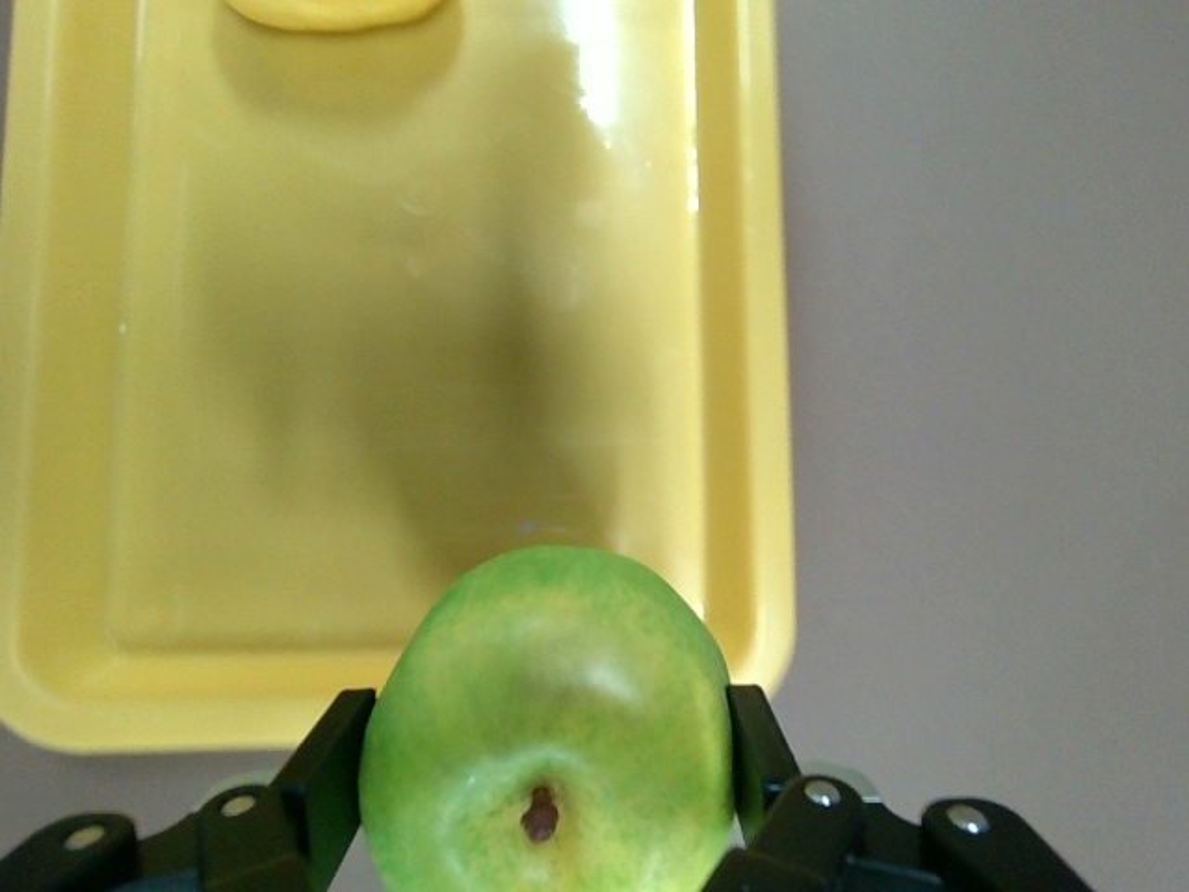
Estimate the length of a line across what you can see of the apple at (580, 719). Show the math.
Physical size: about 6.9 cm
Edge pixels: (370, 719), (729, 719)
Size in pixels = 729 - 370 = 359 px
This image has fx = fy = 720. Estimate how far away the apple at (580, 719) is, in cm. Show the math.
Distance from the camera = focal length * physical size / size in pixels = 720 * 6.9 / 359 = 13.8 cm
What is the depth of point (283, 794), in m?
0.115
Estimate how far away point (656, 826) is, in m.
0.126
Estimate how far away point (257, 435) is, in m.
0.257
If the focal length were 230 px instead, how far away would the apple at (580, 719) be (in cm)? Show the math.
Distance from the camera = focal length * physical size / size in pixels = 230 * 6.9 / 359 = 4.4 cm
